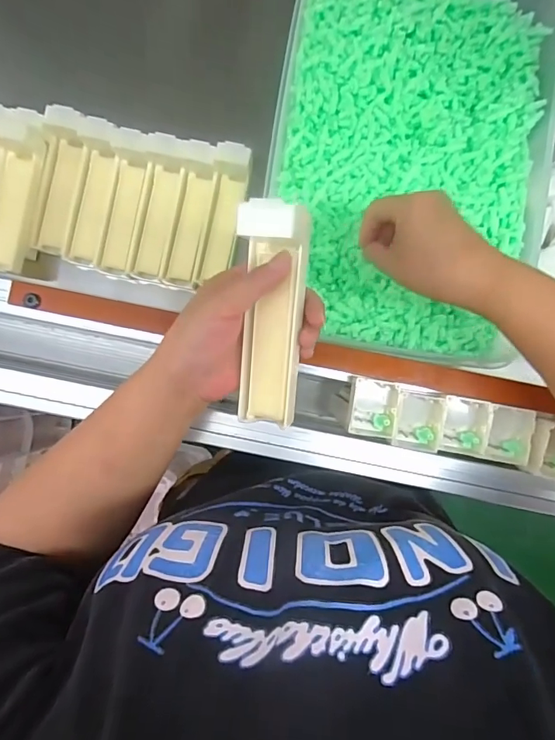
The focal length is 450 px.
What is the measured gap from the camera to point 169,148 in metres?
0.457

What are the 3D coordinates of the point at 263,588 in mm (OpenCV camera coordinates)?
(-7, 108, 226)

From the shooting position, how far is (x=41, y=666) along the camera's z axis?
193 millimetres

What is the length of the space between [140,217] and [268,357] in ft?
0.893

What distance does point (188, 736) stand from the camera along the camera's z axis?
0.548 feet

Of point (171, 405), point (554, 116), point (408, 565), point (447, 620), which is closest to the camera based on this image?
point (447, 620)

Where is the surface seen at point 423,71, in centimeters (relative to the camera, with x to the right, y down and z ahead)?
(13.9, -28.4, 43.2)

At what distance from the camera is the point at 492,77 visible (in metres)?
0.435

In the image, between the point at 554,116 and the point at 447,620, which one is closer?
the point at 447,620

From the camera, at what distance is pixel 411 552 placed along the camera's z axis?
0.246 m

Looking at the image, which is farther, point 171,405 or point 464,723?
point 171,405

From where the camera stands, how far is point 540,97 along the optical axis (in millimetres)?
421

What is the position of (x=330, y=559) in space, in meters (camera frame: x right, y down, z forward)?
(0.028, 0.100, 0.239)

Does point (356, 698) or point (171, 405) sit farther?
point (171, 405)

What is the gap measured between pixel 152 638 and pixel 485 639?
0.147 m

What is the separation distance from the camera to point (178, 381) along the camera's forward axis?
0.291 meters

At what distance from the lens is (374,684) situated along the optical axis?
193 mm

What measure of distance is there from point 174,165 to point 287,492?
36.3 cm

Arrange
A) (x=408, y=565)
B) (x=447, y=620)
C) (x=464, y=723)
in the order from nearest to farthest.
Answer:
1. (x=464, y=723)
2. (x=447, y=620)
3. (x=408, y=565)

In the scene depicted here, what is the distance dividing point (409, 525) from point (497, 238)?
0.284 m

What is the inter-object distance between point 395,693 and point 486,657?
0.043m

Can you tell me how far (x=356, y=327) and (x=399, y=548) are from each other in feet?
0.723

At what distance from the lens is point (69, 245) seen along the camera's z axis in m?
0.479
